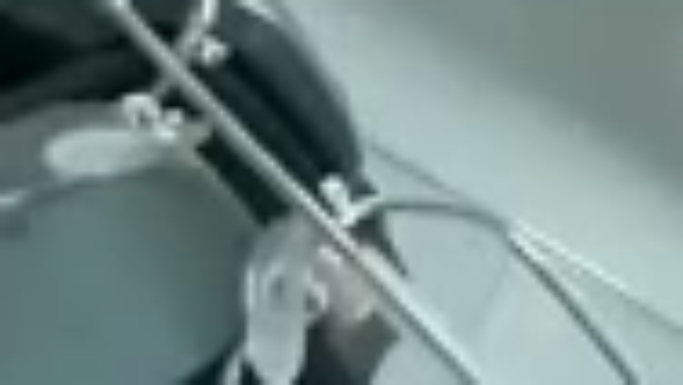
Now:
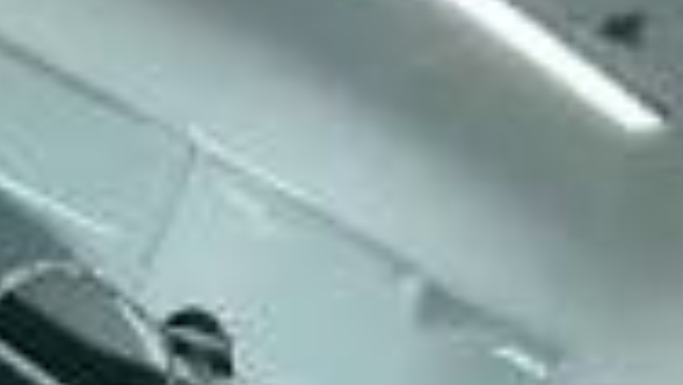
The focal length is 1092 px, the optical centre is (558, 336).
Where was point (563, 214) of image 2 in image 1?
out of view
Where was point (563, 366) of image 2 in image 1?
out of view
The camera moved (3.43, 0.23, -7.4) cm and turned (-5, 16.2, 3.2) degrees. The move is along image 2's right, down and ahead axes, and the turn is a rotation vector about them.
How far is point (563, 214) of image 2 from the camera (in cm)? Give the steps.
Same point in image 1: out of view, so can't triangulate
Estimated depth: about 523.8 cm
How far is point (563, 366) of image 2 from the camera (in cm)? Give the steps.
Same point in image 1: out of view, so can't triangulate
Estimated depth: about 521.9 cm
